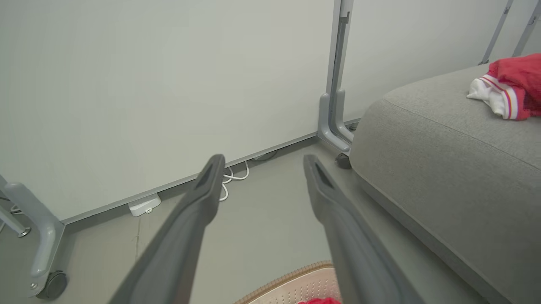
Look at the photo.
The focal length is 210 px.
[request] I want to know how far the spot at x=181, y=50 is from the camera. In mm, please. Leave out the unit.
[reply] 504
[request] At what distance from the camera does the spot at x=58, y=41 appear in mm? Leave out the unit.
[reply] 393
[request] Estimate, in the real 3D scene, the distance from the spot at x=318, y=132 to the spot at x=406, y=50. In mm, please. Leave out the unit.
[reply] 515
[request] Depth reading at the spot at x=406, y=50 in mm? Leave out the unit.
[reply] 864
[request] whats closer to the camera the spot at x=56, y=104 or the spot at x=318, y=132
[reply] spot at x=56, y=104
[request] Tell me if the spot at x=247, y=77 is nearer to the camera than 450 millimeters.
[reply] Nope
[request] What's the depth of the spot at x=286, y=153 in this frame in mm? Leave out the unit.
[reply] 894
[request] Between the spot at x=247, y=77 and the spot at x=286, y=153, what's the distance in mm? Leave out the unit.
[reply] 393
